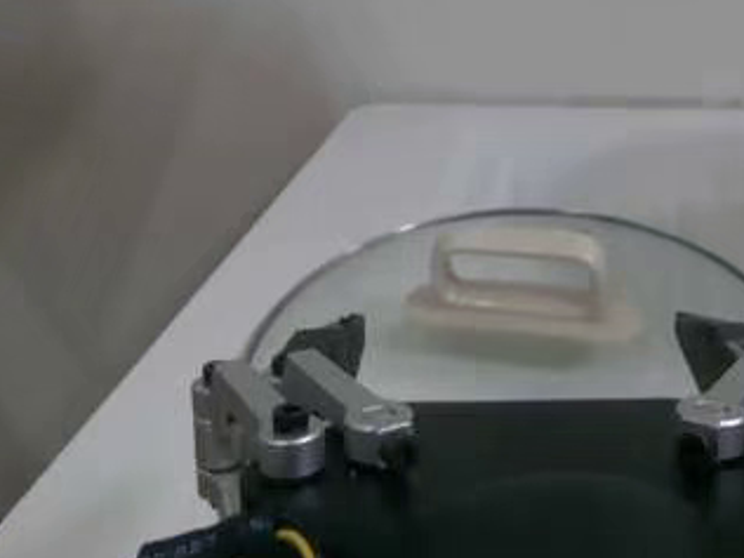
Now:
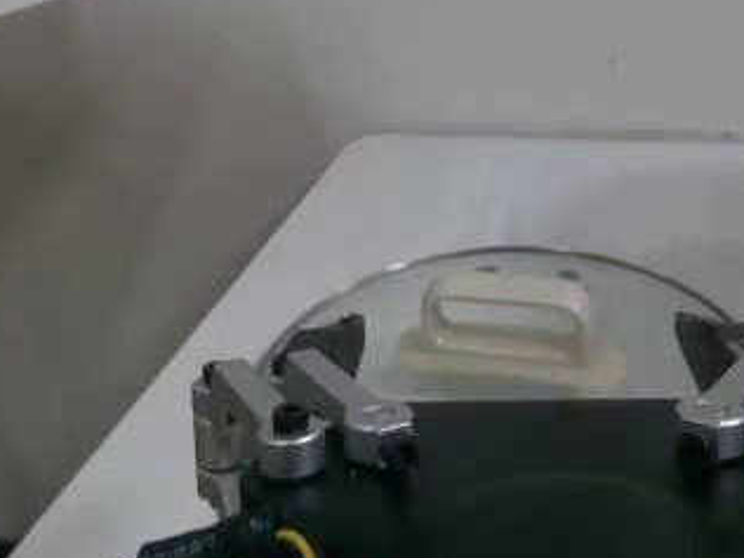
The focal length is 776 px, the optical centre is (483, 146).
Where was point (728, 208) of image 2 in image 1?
[738, 171]
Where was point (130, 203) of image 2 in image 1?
[128, 177]
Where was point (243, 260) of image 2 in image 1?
[243, 234]
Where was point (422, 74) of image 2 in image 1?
[425, 41]
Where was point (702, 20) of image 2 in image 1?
out of view
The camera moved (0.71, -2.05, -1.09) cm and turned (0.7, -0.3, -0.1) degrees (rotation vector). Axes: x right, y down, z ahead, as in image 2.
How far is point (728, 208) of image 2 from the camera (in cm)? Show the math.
Same point in image 1: (738, 171)
Lens distortion: small
Without the rotation = (738, 171) rotated by (-0.7, 0.3, 0.1) degrees = (743, 181)
Disparity in y = 181 - 208 = -27 px
Pixels from centre = 181 - 146 = 35 px
Depth = (focal length * move down - pixels from centre * move ahead) / disparity = (776 * (-2.05) - 35 * (-1.09)) / (-27) = (-1590.8 - (-38.15)) / (-27) = -1552.65 / (-27) = 57.5 cm
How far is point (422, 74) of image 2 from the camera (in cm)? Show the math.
Same point in image 1: (425, 41)
Lens distortion: small
Without the rotation = (425, 41) rotated by (-0.7, 0.3, 0.1) degrees = (429, 51)
Disparity in y = 51 - 74 = -23 px
Pixels from centre = 51 - 146 = -95 px
Depth = (focal length * move down - pixels from centre * move ahead) / disparity = (776 * (-2.05) - (-95) * (-1.09)) / (-23) = (-1590.8 - 103.55) / (-23) = -1694.35 / (-23) = 73.7 cm
